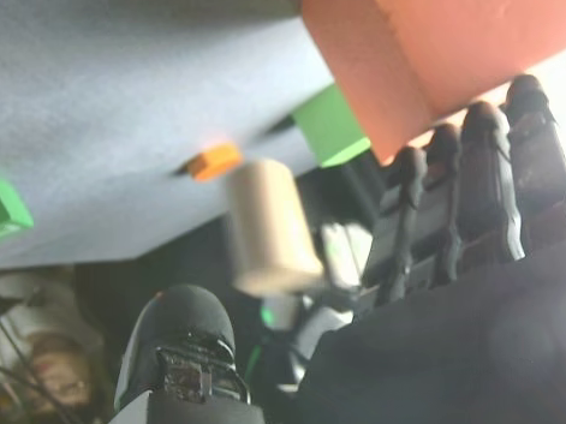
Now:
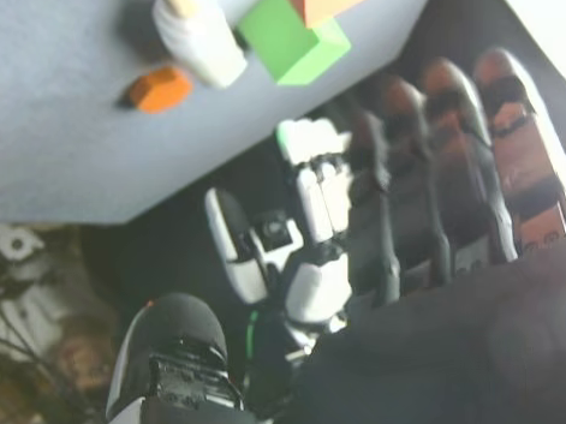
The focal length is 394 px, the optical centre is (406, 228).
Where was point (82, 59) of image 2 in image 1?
[162, 146]
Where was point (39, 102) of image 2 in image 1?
[114, 177]
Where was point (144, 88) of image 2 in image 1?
[203, 163]
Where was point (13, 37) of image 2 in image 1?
[118, 137]
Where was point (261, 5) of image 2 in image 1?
[316, 99]
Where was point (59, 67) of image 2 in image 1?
[142, 153]
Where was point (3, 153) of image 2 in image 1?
[66, 214]
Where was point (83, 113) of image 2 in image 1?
[144, 182]
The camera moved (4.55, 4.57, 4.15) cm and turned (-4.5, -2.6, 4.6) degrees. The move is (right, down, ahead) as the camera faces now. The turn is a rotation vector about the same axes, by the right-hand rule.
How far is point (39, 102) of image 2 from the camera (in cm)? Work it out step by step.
In image 1: (114, 177)
Lens distortion: too large to triangulate
Depth by eye ≈ 28.9 cm
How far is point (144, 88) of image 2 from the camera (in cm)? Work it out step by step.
In image 1: (203, 163)
Lens distortion: small
With the camera's turn undone = (203, 163) rotated by (4.5, 2.6, -4.6) degrees = (217, 148)
Shift in x = 217 − 144 = 73 px
Pixels from centre = 217 − 406 = -189 px
Depth = (focal length × move right − pixels from centre × move ahead) ÷ shift = (394 × 4.55 − (-189) × 4.15) ÷ 73 = (1792.7 − (-784.35)) ÷ 73 = 2577.05 ÷ 73 = 35.3 cm
